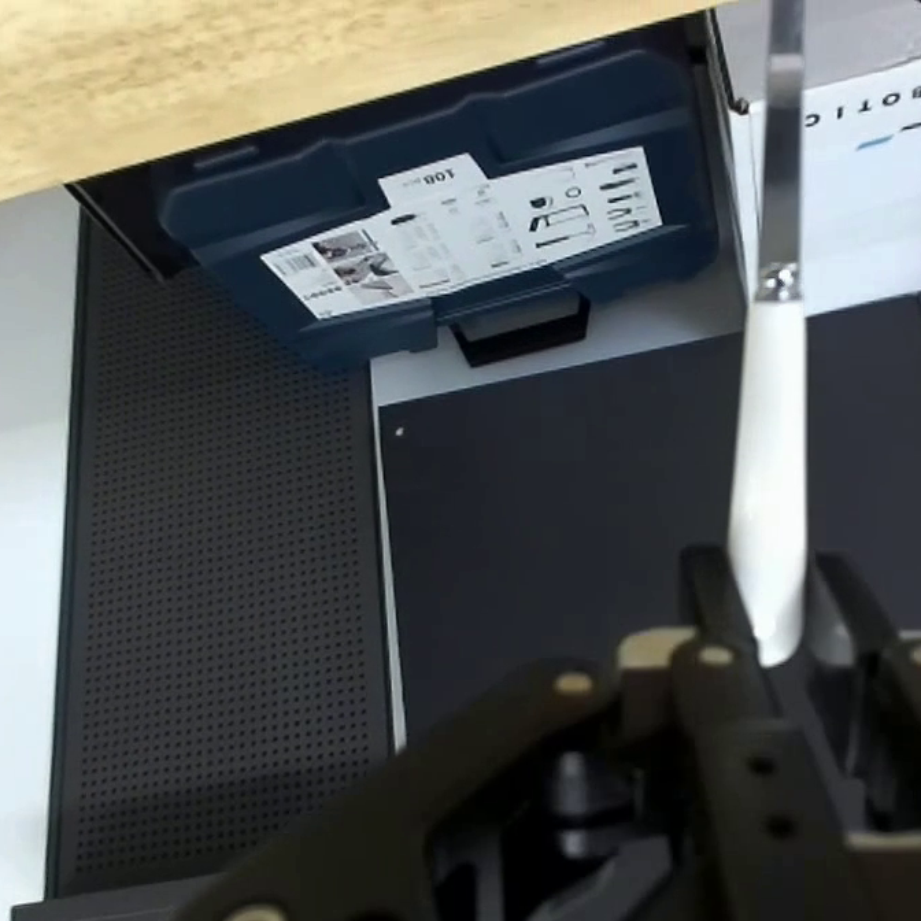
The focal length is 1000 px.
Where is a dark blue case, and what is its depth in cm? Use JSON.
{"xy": [252, 193], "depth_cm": 68.0}
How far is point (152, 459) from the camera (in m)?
0.959
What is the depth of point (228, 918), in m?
0.084
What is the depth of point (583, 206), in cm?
75.3
